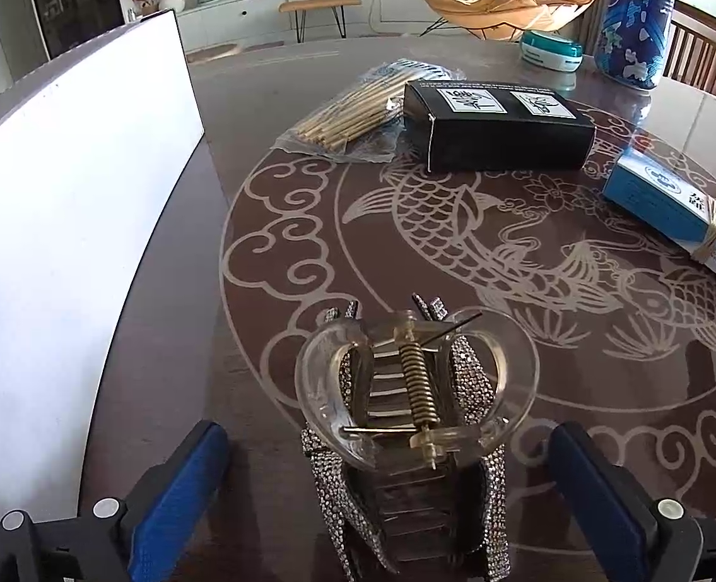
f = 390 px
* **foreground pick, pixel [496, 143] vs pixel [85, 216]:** pixel [85, 216]
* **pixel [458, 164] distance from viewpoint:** 0.196 m
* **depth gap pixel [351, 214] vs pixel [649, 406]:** 0.073 m
